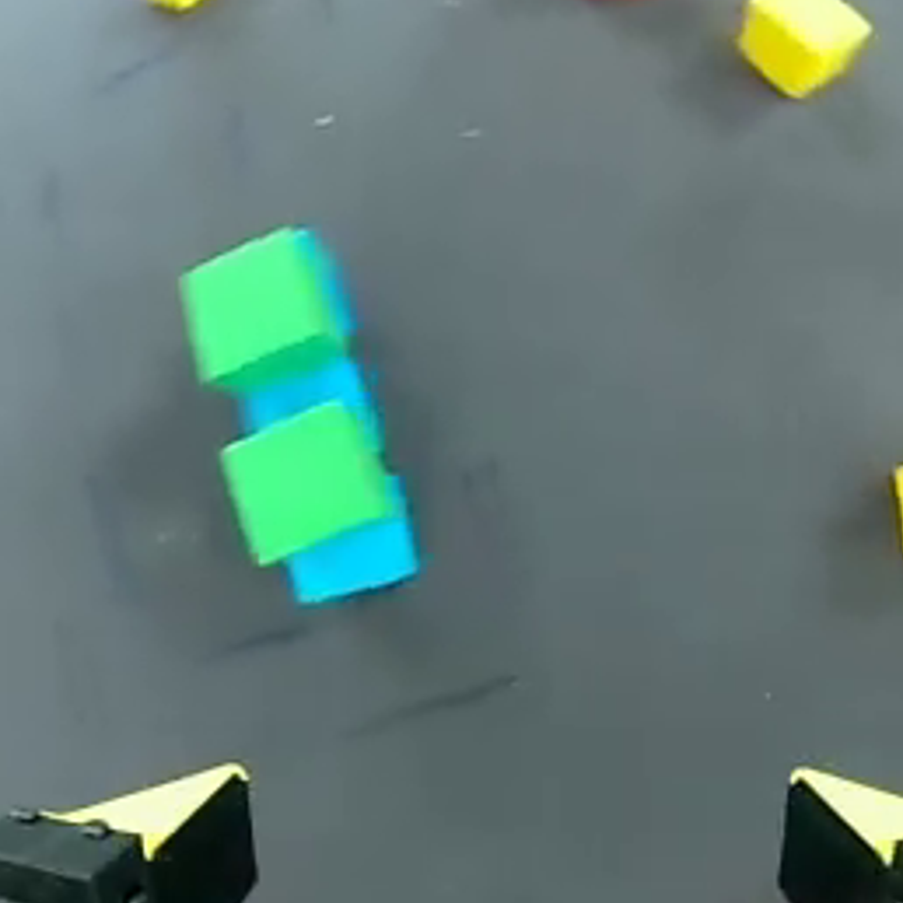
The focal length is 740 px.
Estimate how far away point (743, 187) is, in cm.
22.5
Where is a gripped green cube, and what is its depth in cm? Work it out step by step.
Location: (309, 477)
Endpoints: (280, 420), (329, 537)
Size in the image = sqrt((329 - 280)**2 + (537 - 420)**2) = 127 px
Actual size ~ 3.0 cm
Depth = focal length * actual size / size in the image = 740 * 3.0 / 127 = 17.5 cm
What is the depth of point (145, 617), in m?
0.227
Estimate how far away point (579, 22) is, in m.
0.228
